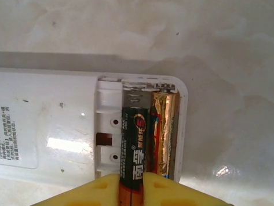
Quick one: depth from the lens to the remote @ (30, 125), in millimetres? 95 millimetres
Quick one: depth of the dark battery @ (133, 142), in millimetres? 90 millimetres
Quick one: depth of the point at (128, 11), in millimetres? 97 millimetres
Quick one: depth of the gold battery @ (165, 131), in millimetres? 92 millimetres
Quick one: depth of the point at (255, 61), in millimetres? 95 millimetres
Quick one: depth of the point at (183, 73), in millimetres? 100 millimetres
